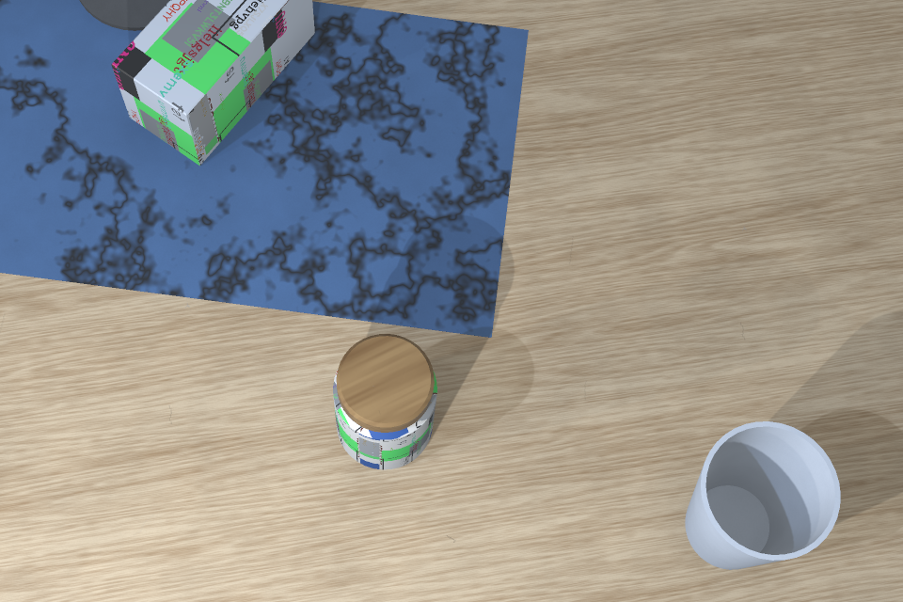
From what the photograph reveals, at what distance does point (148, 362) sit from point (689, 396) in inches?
13.53

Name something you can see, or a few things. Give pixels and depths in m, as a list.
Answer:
- cup (762, 498): 0.894 m

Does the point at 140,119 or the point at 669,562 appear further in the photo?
the point at 140,119

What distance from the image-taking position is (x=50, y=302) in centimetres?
92.5

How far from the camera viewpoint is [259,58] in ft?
3.08

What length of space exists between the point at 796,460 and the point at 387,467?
0.799 ft

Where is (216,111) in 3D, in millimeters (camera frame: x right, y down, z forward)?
(-151, -122, 931)

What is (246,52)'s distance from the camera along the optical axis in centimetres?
91.7

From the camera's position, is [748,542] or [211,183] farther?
[211,183]

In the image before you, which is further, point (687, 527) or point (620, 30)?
point (620, 30)

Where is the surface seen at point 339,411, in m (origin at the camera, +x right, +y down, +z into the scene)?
(-0.064, 0.063, 0.827)

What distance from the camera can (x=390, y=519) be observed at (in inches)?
34.97

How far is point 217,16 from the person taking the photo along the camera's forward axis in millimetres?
918

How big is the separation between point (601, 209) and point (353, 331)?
186 mm

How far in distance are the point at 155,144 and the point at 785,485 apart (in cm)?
46.2

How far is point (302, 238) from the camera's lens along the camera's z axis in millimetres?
948

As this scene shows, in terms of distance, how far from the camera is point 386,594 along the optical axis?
873 mm

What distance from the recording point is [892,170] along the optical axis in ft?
3.23
